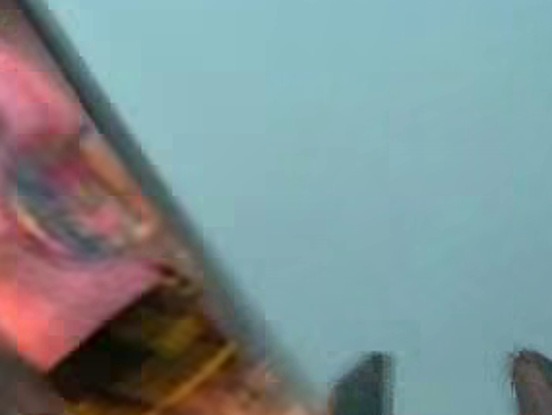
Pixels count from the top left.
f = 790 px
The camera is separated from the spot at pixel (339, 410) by 8.8 centimeters.
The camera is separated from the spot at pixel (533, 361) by 9.7 centimeters.
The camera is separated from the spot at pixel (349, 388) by 9.4 centimeters.
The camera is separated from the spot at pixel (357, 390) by 9.3 centimeters.
